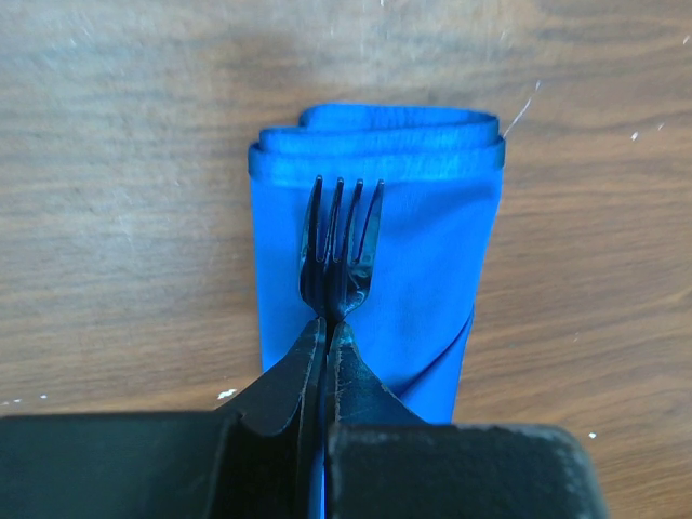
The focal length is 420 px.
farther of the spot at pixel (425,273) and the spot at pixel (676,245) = spot at pixel (676,245)
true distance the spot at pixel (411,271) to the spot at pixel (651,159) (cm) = 11.9
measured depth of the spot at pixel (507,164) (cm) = 17.0
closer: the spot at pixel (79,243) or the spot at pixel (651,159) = spot at pixel (79,243)
